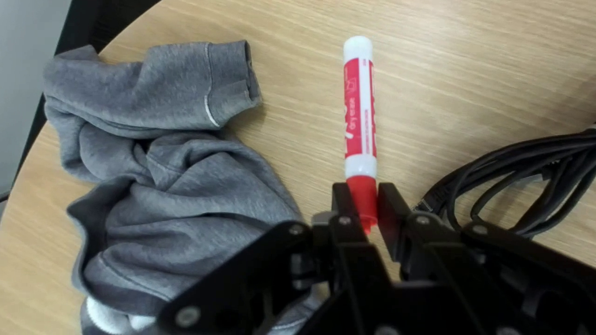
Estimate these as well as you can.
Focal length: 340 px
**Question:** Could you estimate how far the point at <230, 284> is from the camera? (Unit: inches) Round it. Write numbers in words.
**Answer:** four inches

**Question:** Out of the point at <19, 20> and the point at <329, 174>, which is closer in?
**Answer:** the point at <329, 174>

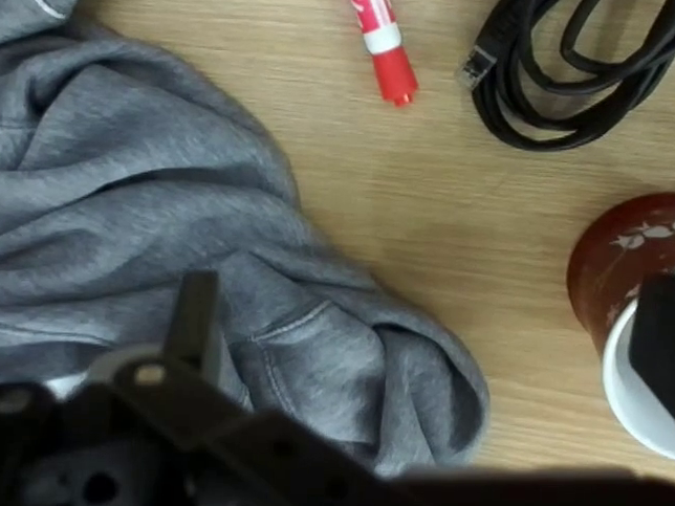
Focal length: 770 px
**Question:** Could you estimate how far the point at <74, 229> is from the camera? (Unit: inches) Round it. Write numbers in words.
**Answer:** fourteen inches

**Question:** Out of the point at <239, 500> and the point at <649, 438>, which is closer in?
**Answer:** the point at <239, 500>

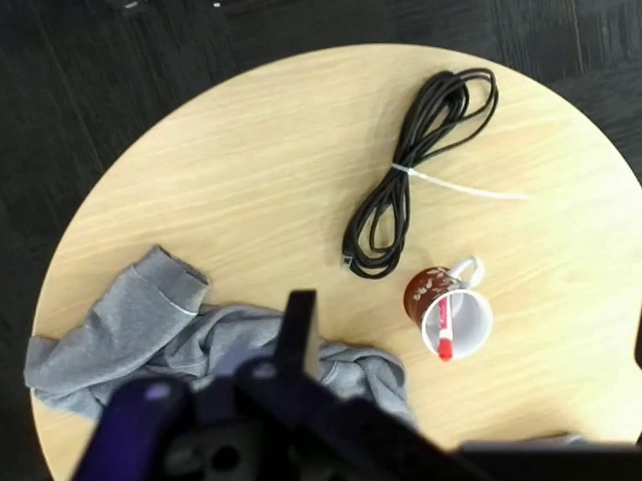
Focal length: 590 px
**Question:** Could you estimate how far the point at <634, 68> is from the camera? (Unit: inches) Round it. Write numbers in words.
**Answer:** fifty-nine inches

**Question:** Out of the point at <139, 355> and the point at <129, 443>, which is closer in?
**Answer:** the point at <129, 443>

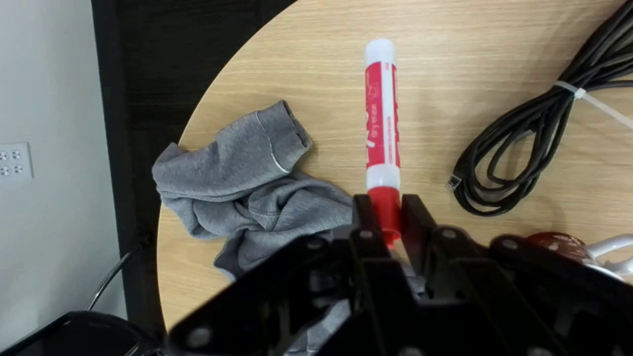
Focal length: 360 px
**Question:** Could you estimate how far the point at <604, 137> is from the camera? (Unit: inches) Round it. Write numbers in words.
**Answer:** fourteen inches

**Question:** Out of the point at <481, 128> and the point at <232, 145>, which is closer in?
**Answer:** the point at <481, 128>

